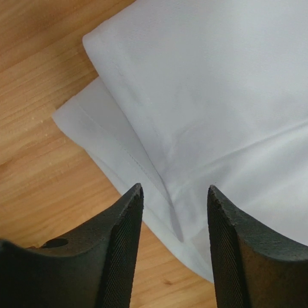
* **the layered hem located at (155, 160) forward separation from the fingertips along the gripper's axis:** 4.3 centimeters.
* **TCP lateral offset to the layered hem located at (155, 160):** Left: 1.4 centimeters.
